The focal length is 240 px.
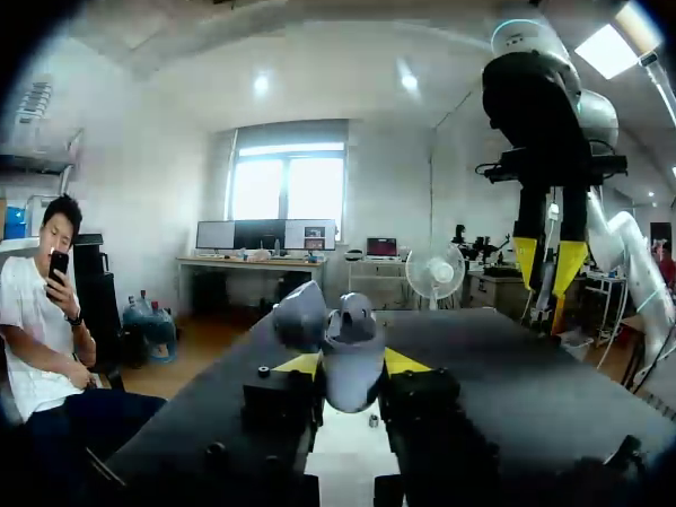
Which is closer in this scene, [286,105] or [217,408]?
[217,408]

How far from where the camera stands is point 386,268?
2486 millimetres

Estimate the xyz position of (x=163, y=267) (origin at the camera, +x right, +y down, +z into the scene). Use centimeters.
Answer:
(-191.4, 13.3, 207.9)

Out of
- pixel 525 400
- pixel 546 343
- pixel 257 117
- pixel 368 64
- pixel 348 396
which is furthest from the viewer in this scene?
pixel 257 117

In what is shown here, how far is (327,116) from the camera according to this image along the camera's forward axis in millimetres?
2685

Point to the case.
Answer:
[351,346]

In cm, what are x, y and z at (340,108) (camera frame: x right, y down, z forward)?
(0.7, -174.6, 249.4)

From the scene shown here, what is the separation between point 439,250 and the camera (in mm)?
1164

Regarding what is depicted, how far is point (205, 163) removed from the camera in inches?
107.23

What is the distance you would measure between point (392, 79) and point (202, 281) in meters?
3.164

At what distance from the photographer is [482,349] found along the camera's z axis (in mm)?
376

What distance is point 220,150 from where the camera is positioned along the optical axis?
2.883 m

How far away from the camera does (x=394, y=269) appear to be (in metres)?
2.488

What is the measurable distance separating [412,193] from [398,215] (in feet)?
1.064

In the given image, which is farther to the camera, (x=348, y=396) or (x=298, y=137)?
(x=298, y=137)

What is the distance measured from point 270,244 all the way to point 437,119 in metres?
2.593

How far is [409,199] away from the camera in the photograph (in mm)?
2758

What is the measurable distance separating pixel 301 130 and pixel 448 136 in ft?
6.361
